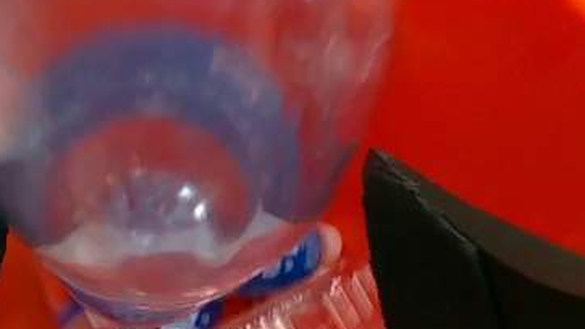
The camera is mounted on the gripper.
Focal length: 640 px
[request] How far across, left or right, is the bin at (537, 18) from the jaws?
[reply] 0.170 m to the right
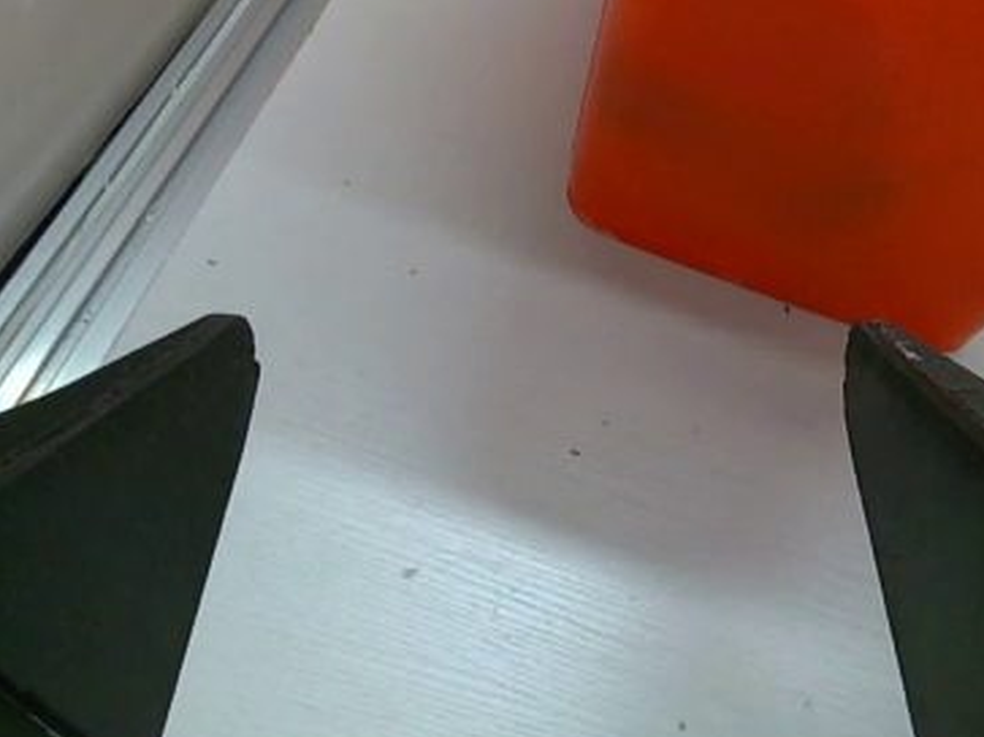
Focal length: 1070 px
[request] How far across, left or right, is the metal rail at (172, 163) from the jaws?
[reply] 0.206 m to the left
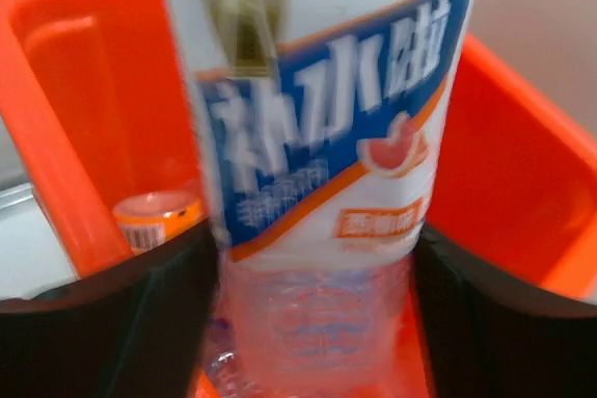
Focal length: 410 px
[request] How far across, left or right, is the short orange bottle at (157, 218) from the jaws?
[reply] 0.123 m to the left
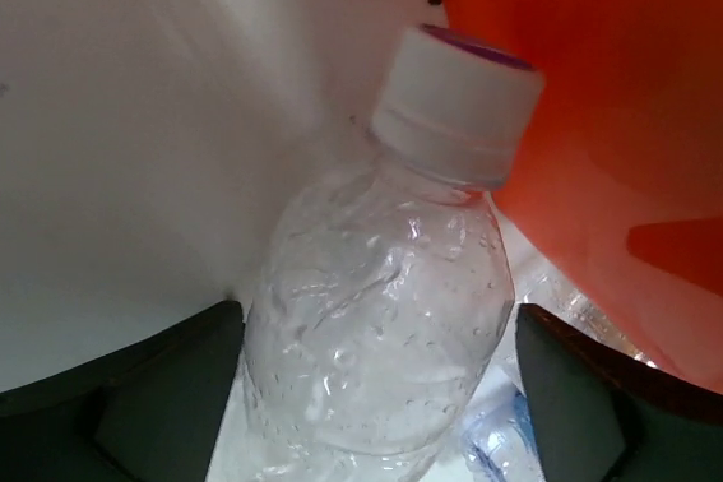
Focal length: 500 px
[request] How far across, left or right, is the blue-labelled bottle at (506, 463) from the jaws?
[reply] 0.070 m to the right
